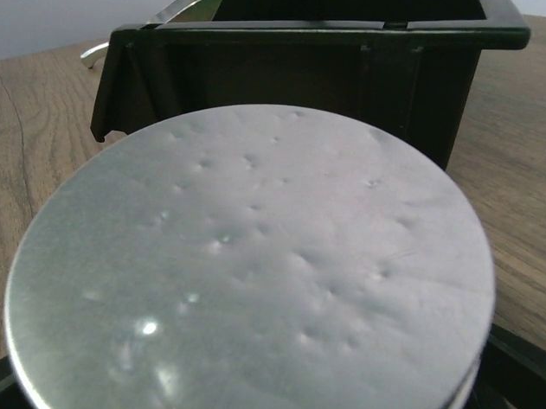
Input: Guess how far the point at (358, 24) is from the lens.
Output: The camera is 10.5 centimetres from the point at (358, 24).
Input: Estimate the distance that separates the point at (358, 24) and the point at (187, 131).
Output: Approximately 6.6 centimetres.
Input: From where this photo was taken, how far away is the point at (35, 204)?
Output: 18.1 centimetres from the camera.
